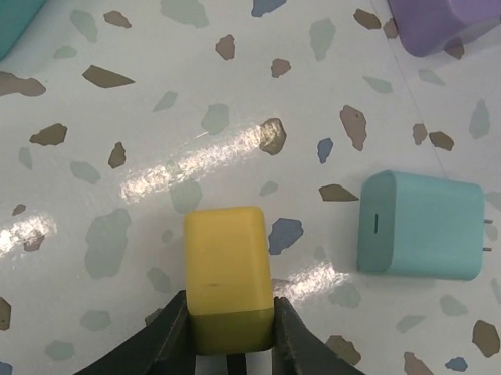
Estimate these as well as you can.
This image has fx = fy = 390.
Prompt: Viewed upside down, would the teal plug @ (421, 222) look lower in the photo than the yellow plug @ (228, 280)?
A) no
B) yes
Response: B

Prompt: From the camera's spot, on which side of the yellow plug @ (228, 280) should I tell someone to look for the teal plug @ (421, 222), left or right?
A) left
B) right
Response: B

Prompt: Would shifting the yellow plug @ (228, 280) to the right, in the camera's view, reduce its clearance from the teal plug @ (421, 222)?
A) no
B) yes
Response: B

